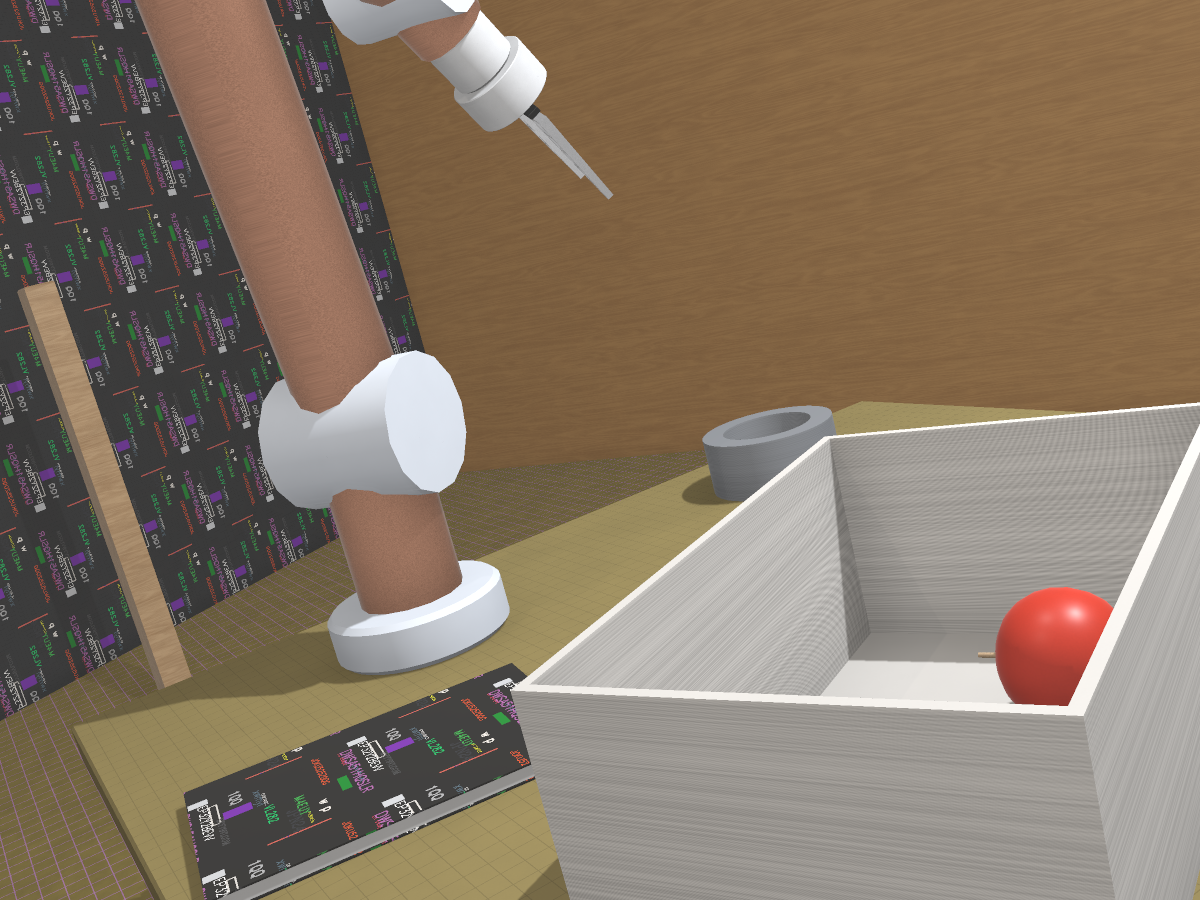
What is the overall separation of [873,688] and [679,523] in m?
0.39

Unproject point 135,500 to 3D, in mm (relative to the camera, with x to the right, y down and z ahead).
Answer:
(-1440, 157, 3823)

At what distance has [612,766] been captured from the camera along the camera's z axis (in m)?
0.43

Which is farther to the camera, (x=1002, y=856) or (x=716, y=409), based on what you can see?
(x=716, y=409)

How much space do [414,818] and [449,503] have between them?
157.52 inches

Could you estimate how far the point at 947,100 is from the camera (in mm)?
3596

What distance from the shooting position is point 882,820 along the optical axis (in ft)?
1.24

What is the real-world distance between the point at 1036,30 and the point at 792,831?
3470 millimetres

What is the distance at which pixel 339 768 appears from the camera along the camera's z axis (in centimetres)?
68.8

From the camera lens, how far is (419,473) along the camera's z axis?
2.691ft

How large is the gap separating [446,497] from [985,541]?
13.538 feet

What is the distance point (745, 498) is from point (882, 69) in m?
2.98

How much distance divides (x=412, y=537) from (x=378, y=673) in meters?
0.10

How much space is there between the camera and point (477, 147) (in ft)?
14.81

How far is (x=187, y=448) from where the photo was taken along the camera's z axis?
3995mm

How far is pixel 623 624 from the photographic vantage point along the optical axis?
0.50m

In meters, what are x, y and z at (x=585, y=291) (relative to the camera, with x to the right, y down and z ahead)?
(-0.053, -0.574, 4.469)

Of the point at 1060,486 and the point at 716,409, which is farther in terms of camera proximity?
the point at 716,409

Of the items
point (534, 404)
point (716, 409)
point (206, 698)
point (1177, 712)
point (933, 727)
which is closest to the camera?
point (933, 727)

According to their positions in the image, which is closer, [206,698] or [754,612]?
[754,612]

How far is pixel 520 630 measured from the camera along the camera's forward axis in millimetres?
858

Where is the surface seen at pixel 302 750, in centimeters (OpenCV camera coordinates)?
(-17.5, 17.7, 72.5)

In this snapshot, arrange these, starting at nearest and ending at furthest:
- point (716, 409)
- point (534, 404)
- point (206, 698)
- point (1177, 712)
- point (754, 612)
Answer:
point (1177, 712) < point (754, 612) < point (206, 698) < point (716, 409) < point (534, 404)
